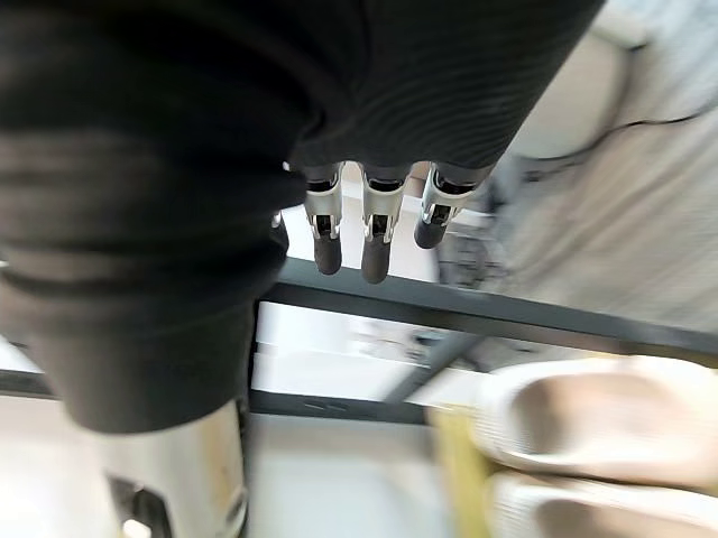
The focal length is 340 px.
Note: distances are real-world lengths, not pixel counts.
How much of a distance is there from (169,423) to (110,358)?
35mm

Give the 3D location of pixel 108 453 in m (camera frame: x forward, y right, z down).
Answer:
(0.092, -0.066, 0.047)

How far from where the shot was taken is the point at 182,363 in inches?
2.78

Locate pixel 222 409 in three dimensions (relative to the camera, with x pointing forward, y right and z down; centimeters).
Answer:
(9.8, -3.7, 3.7)

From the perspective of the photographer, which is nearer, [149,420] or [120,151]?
[120,151]

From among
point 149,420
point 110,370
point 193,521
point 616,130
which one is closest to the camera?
point 110,370

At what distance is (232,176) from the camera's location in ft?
0.161

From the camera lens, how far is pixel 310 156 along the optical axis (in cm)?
6.7

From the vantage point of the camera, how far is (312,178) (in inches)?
4.02

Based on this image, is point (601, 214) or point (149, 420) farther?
point (601, 214)

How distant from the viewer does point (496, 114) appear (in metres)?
0.060

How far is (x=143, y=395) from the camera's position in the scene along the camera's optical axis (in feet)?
0.257

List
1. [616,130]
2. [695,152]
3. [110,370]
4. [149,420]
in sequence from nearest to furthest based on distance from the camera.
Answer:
[110,370]
[149,420]
[695,152]
[616,130]

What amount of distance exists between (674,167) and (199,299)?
92.2 centimetres

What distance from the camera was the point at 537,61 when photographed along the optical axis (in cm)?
5.0

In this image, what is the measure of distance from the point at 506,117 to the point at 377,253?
105mm

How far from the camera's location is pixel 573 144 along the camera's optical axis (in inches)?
35.23

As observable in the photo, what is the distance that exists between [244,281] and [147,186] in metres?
0.027

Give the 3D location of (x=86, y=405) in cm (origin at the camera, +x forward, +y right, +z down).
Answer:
(6.9, -5.4, 2.5)

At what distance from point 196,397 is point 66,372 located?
1.19 inches

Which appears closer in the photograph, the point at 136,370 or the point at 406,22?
the point at 406,22

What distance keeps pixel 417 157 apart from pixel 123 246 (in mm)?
56

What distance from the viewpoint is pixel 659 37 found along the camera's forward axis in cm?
70.6
